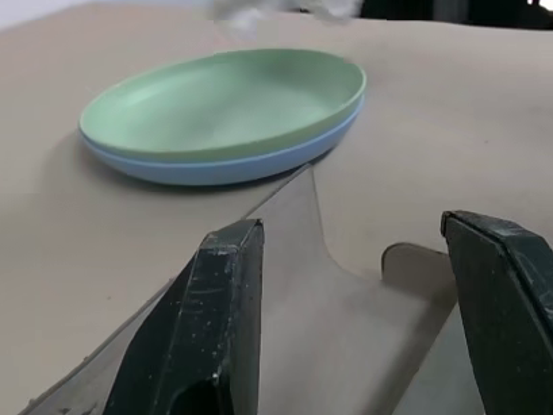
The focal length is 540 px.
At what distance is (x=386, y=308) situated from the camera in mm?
205

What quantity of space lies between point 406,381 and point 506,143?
187 mm

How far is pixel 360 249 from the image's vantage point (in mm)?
234

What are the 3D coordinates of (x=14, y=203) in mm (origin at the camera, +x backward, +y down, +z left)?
(-306, -3, 148)

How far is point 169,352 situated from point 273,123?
0.30 meters

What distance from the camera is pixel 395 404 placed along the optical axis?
0.566 ft

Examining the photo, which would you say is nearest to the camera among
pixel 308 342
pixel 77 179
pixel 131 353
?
pixel 131 353

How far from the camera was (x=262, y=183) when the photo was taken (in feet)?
0.97

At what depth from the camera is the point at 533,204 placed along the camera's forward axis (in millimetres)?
259

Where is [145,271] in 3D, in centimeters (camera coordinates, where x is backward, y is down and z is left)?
(-24.4, 2.8, 5.8)

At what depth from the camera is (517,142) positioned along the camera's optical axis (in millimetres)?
311

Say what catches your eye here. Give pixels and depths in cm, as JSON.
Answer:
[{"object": "plates", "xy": [222, 119], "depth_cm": 36.6}]

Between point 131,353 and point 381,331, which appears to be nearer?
point 131,353

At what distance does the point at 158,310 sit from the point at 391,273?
0.15 m

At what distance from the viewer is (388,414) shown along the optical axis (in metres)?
0.17

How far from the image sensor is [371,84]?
1.290 ft

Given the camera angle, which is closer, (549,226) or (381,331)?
(381,331)

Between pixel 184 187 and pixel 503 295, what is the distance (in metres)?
0.24
